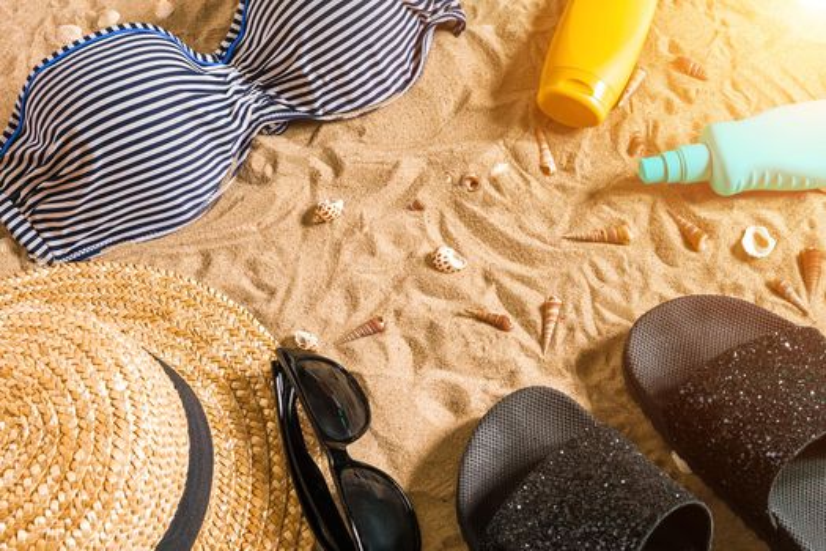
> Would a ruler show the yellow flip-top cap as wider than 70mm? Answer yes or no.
no
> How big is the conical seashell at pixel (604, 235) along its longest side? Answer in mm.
40mm
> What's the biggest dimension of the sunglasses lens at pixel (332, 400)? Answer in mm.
48mm
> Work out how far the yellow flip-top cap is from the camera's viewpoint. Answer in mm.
803mm
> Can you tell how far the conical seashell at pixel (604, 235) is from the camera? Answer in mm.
783mm
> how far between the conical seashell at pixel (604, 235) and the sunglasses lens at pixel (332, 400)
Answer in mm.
210mm
